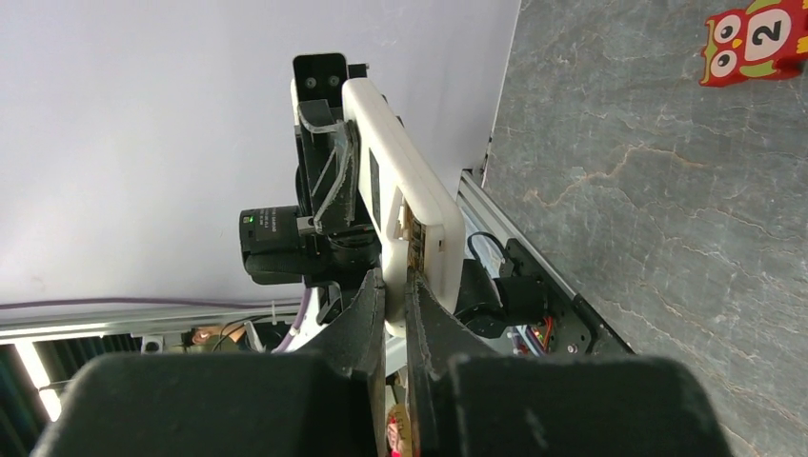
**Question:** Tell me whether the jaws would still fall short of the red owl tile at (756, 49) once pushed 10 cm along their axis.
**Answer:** yes

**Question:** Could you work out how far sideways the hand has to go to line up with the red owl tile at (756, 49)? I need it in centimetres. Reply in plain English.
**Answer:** I'd say 23.3 cm right.

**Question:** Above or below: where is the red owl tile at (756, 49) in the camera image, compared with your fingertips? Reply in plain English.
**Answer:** The red owl tile at (756, 49) appears above the fingertips in the camera image.

